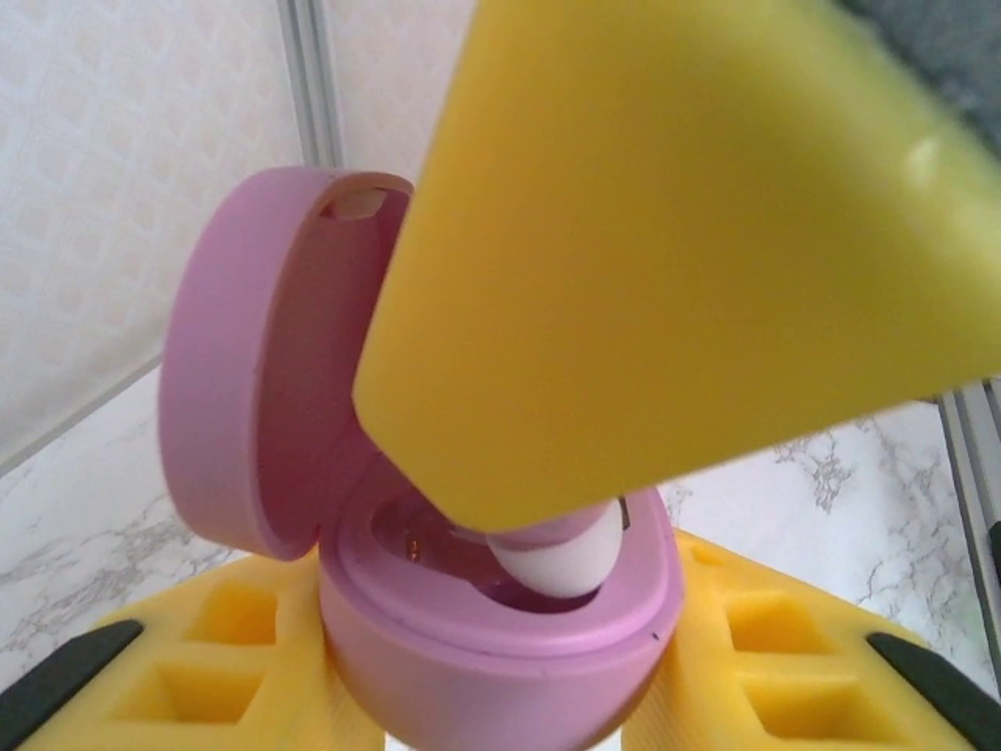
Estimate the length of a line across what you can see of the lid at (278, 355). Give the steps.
Real size ≈ 3.3 cm
Endpoints: (262, 552), (295, 167)
Size in the image = √((295 − 262)² + (552 − 167)²) = 386 px
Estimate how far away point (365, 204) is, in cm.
7.0
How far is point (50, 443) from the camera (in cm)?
50.4
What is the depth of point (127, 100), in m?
0.518
